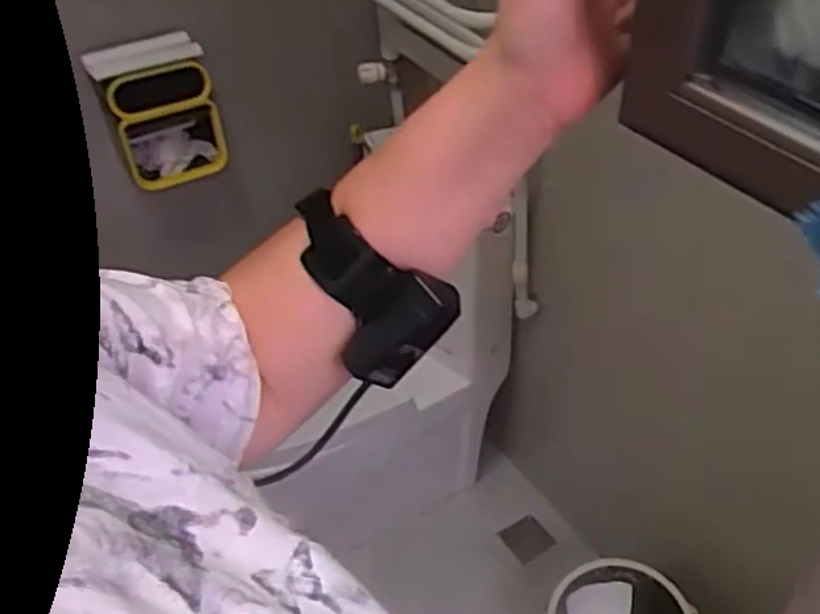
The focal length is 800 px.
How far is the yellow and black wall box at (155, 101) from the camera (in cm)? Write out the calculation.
Endpoints: (135, 41), (180, 186)
Real span: about 26.5 cm
Apparent span = sqrt((180 - 135)^2 + (186 - 41)^2) = 152 px
Distance = focal length * real span / apparent span = 800 * 26.5 / 152 = 139.5 cm
